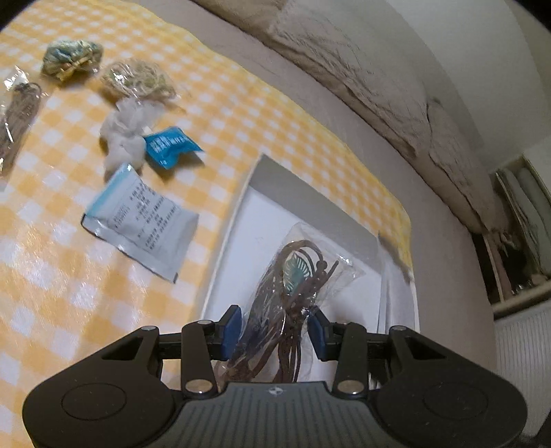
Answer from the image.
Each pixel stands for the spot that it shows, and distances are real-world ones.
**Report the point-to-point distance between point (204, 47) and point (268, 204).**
36.8 cm.

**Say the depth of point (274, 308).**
15.4 cm.

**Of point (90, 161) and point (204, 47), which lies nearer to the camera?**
Point (90, 161).

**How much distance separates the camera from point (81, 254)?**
15.8 cm.

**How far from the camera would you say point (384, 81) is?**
67.1 cm.

